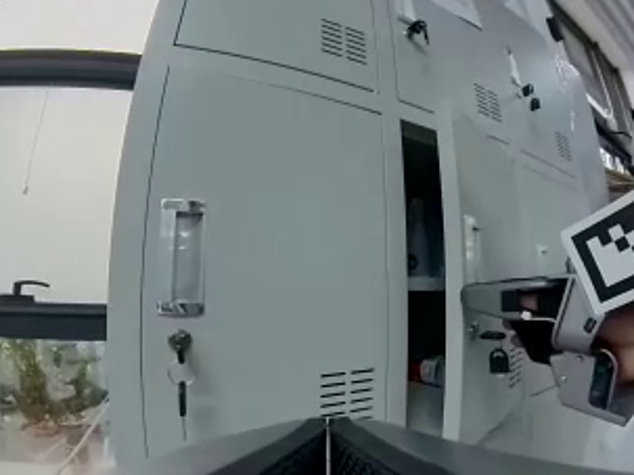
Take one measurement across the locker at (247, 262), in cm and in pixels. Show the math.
Physical size ≈ 25.4 cm
Edge pixels: (145, 262), (386, 262)
Size in the image = 386 - 145 = 241 px
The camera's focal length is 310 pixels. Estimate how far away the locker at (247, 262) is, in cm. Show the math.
Distance from the camera = focal length * physical size / size in the image = 310 * 25.4 / 241 = 32.7 cm
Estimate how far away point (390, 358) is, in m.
0.360
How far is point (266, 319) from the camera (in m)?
0.304
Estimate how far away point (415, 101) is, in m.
0.418
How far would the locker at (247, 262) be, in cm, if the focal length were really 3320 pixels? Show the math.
Distance from the camera = focal length * physical size / size in the image = 3320 * 25.4 / 241 = 349.9 cm
